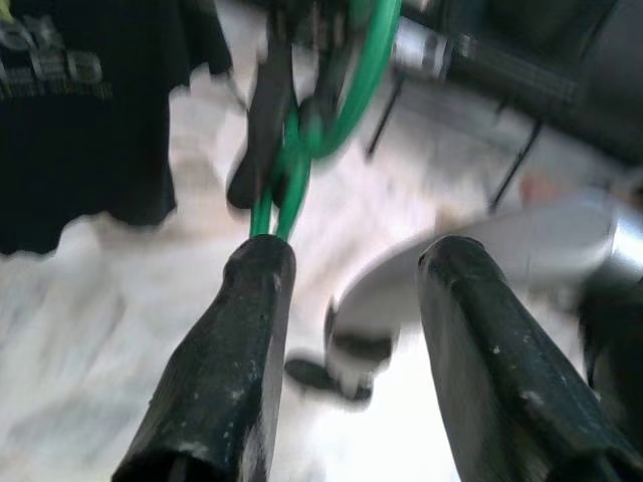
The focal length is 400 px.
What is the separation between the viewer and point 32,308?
0.768 meters

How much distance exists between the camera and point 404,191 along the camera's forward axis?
3.706 feet

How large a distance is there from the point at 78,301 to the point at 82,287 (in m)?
0.029

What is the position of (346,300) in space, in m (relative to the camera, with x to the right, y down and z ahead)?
(0.023, 0.057, 0.413)

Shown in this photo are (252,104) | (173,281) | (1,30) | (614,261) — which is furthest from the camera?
(173,281)

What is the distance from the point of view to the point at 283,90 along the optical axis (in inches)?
5.70

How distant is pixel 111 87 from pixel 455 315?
49.4 cm

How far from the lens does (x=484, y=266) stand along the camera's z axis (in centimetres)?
8.4

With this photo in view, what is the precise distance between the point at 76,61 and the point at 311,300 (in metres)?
0.624

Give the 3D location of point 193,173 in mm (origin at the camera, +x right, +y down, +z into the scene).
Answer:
(-317, -175, 974)

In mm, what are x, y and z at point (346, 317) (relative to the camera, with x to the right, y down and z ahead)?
(23, 76, 420)

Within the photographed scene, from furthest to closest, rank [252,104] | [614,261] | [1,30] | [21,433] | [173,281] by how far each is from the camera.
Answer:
[173,281]
[21,433]
[1,30]
[614,261]
[252,104]

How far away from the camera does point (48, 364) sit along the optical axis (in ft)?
2.396

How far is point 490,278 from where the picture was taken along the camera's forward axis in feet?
0.260

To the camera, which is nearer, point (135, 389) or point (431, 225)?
point (135, 389)

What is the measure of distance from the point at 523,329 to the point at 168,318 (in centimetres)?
83.2

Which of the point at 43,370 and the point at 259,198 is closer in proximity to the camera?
the point at 259,198

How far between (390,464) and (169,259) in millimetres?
611

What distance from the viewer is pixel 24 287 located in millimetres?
781

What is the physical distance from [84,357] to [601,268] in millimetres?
818

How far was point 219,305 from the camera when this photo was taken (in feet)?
0.226

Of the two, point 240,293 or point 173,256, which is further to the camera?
point 173,256

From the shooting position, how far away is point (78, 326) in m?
0.770
